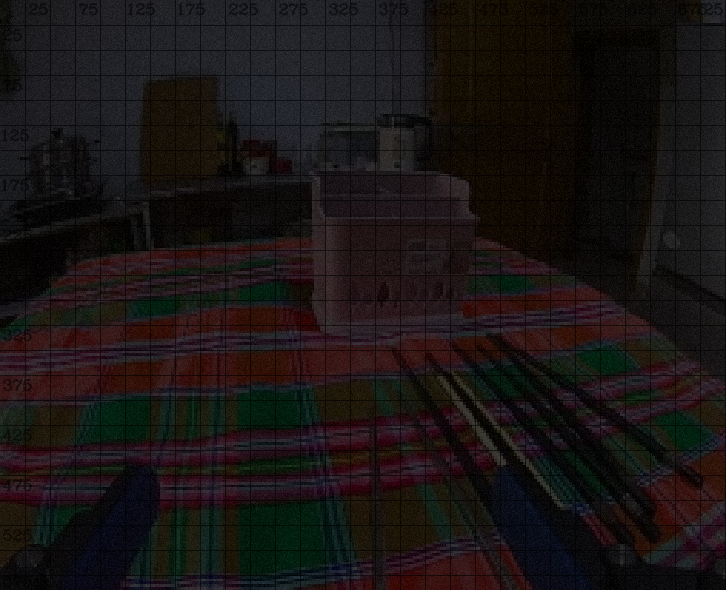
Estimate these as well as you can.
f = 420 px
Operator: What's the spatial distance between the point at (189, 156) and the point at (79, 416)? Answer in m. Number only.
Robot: 1.543
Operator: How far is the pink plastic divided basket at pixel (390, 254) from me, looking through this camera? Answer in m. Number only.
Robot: 0.376
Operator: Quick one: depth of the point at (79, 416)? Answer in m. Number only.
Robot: 0.252
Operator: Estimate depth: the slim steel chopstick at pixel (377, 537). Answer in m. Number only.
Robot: 0.188
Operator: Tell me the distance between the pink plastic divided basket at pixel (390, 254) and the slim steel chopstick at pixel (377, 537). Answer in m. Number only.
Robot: 0.245
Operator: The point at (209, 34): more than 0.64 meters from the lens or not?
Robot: yes
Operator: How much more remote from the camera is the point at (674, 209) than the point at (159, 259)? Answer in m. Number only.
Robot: 0.354
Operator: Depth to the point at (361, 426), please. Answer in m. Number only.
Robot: 0.271
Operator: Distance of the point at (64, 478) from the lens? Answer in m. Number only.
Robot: 0.194
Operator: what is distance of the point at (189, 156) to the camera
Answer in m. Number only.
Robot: 1.557
